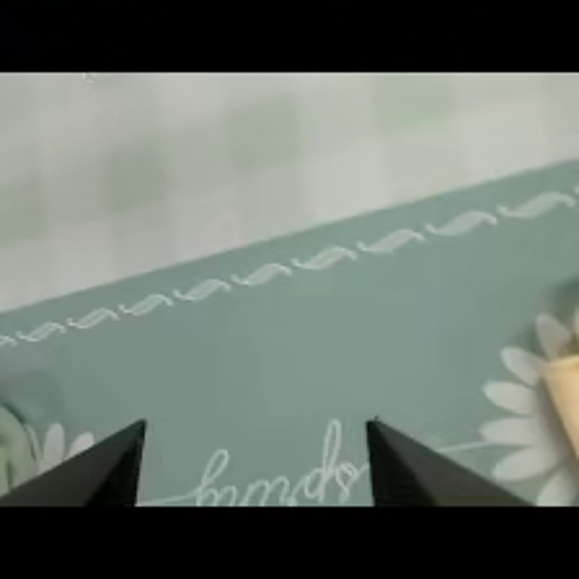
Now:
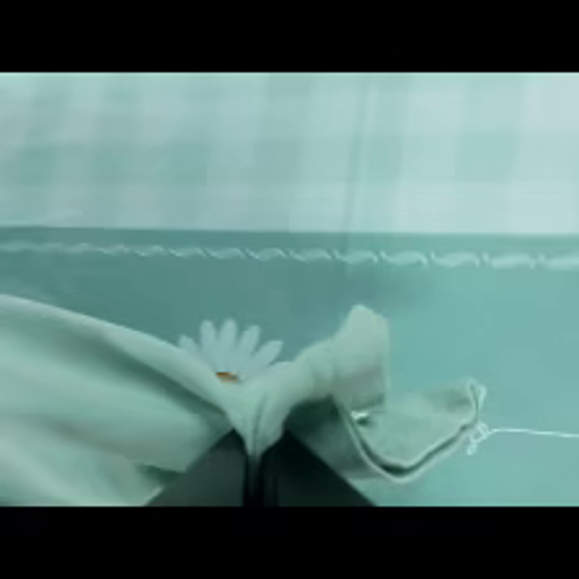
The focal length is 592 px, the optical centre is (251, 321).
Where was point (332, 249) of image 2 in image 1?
[156, 296]
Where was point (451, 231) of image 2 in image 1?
[284, 238]
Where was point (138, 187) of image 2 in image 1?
out of view
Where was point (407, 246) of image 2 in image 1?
[240, 270]
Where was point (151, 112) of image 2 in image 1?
out of view
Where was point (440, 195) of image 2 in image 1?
[261, 196]
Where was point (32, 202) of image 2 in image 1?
out of view
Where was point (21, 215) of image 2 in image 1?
out of view
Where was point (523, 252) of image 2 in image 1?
[371, 241]
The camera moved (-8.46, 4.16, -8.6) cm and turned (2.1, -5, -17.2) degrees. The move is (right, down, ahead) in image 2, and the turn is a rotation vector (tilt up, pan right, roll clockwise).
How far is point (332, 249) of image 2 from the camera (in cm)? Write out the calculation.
In image 1: (156, 296)
Lens distortion: small
With the camera's turn undone = (156, 296) rotated by (-2.1, 5, 17.2) degrees = (216, 299)
Disparity in x = 216 − 332 = -116 px
Pixels from centre = 216 − 251 = -35 px
Depth = (focal length × move right − pixels from centre × move ahead) / disparity = (592 × (-8.46) − (-35) × (-8.6)) / (-116) = (-5008.32 − 301) / (-116) = -5309.32 / (-116) = 45.8 cm
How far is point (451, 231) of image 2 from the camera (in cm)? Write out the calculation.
In image 1: (284, 238)
Lens distortion: small
With the camera's turn undone = (284, 238) rotated by (-2.1, 5, 17.2) degrees = (355, 280)
Disparity in x = 355 − 451 = -96 px
Pixels from centre = 355 − 251 = 104 px
Depth = (focal length × move right − pixels from centre × move ahead) / disparity = (592 × (-8.46) − 104 × (-8.6)) / (-96) = (-5008.32 − (-894.4)) / (-96) = -4113.92 / (-96) = 42.9 cm
